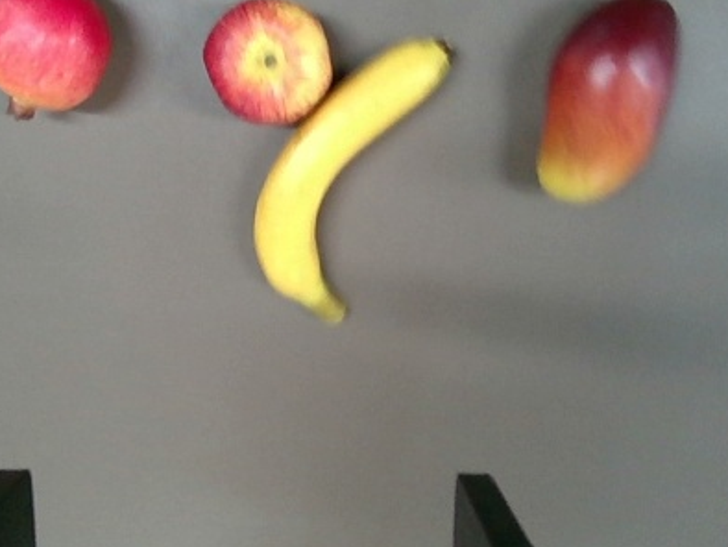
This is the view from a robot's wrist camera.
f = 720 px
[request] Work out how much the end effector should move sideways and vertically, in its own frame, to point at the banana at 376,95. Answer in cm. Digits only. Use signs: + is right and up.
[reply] [6.1, 12.4]
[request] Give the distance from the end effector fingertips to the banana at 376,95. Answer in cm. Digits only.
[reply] 30.1
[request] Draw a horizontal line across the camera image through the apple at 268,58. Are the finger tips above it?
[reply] no
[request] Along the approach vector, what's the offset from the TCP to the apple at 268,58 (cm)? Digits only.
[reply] 24.4
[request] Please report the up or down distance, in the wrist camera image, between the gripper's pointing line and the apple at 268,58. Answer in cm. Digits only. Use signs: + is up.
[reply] 14.2
